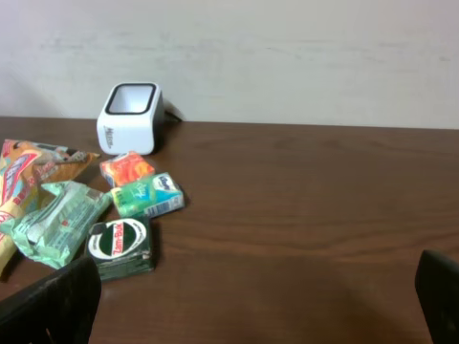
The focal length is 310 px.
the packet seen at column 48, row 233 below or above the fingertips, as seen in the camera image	Above.
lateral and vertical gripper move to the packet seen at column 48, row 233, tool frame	Left: 20.1 cm / down: 11.0 cm.
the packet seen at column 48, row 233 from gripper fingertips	28.8 cm.
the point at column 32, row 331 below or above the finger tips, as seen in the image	Below.
